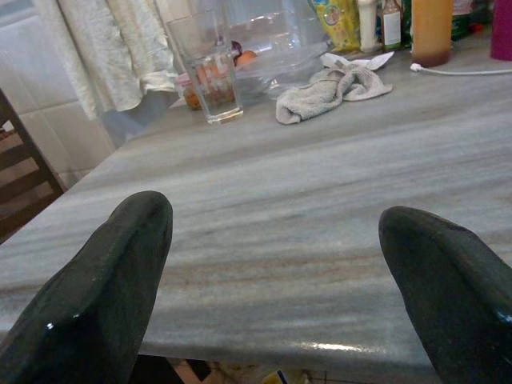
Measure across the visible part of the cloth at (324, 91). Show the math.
True span ≈ 13.6 cm
Endpoints: (277, 107), (376, 74)
Apparent span = sqrt((376 - 277)^2 + (107 - 74)^2) = 104 px
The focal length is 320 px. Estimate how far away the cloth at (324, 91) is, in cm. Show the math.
Depth = focal length * true span / apparent span = 320 * 13.6 / 104 = 41.8 cm
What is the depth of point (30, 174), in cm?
81.4
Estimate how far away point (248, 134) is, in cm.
40.9
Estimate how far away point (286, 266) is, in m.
0.20
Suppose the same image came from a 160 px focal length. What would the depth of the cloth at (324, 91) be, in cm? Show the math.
Depth = focal length * true span / apparent span = 160 * 13.6 / 104 = 20.9 cm
